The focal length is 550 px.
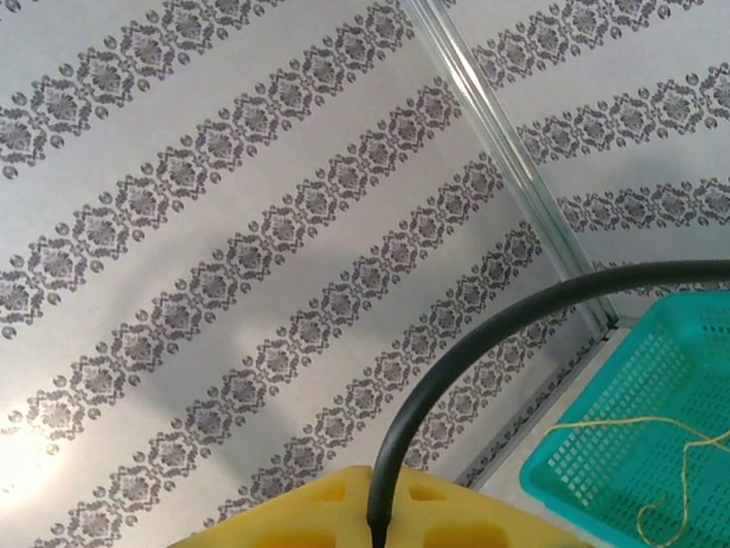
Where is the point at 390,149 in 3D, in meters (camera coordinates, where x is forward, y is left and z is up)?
(0.800, -0.036, 0.180)

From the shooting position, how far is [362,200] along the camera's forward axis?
78.6 cm

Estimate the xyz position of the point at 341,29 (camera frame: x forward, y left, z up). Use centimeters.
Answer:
(75.7, 3.3, 33.5)

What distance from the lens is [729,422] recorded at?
64.2 cm

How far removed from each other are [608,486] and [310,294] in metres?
0.454

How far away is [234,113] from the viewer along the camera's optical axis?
704 millimetres

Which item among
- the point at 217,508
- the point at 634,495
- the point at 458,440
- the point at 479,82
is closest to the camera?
the point at 634,495

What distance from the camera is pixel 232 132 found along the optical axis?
0.706 metres

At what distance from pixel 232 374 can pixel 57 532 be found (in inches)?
10.78

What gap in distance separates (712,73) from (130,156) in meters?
0.656

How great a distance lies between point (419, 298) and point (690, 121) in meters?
0.417

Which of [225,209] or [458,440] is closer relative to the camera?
[225,209]

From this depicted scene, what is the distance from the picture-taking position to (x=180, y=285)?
0.689 meters

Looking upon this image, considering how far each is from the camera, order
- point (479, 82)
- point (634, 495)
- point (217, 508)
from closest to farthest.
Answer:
point (634, 495) → point (217, 508) → point (479, 82)

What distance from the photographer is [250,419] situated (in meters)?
0.737

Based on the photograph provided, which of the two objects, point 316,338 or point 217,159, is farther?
point 316,338

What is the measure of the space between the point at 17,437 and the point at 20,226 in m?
0.243

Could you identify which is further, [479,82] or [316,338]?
[479,82]

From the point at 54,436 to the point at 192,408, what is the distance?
15.9 cm

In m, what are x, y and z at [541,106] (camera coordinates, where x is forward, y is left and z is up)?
(0.780, -0.251, 0.238)

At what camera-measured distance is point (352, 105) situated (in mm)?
771

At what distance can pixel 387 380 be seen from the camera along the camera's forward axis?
821 millimetres

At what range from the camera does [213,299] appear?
2.322 feet
